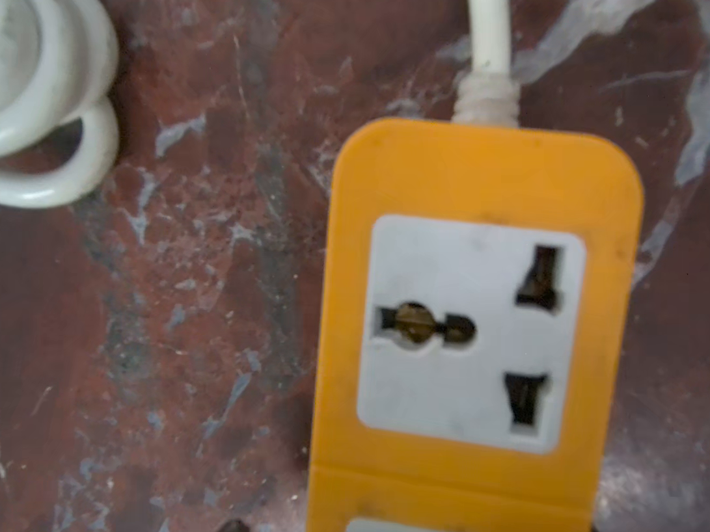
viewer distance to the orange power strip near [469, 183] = 6.9 cm
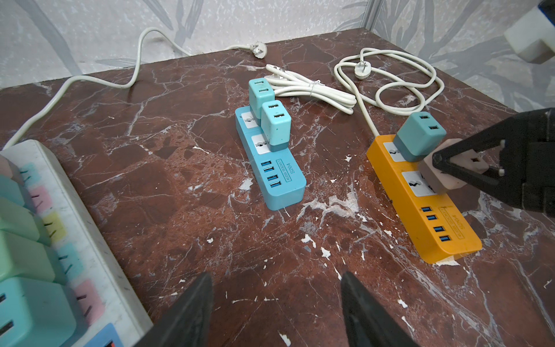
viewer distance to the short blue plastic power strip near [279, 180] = 23.0 cm
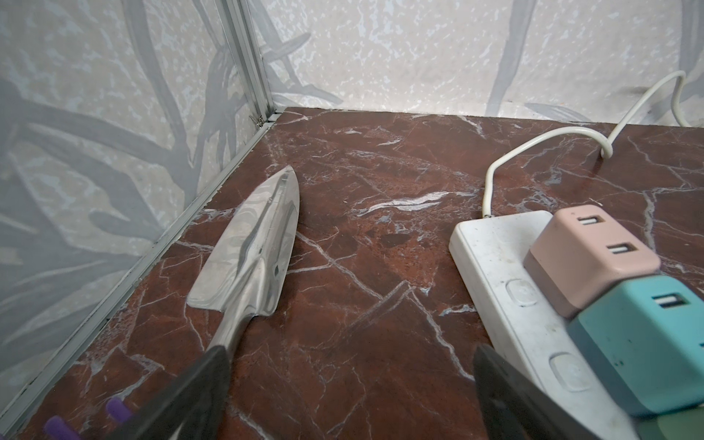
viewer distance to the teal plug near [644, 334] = 9.9 cm
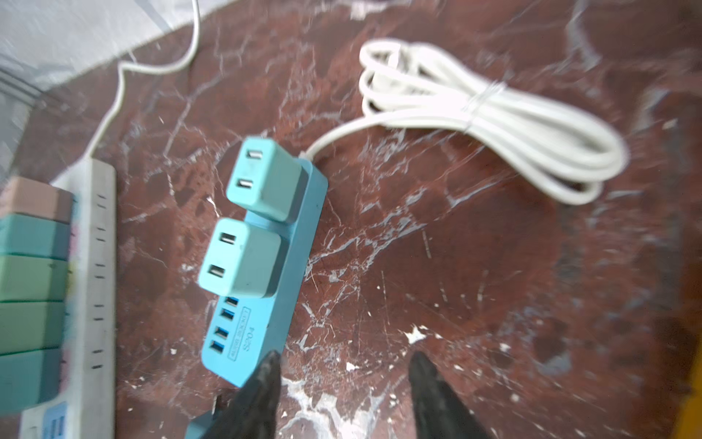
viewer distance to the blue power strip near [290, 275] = 18.8 cm
